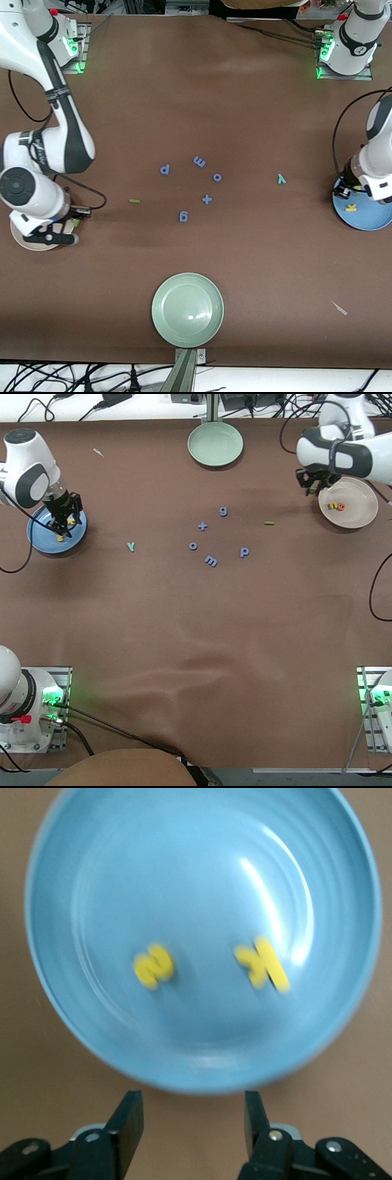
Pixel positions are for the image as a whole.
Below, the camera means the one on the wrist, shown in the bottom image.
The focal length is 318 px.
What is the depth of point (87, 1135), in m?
0.114
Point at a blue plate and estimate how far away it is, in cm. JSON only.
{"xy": [193, 869], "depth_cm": 18.8}
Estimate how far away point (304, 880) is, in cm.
18.2
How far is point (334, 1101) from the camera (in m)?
0.209
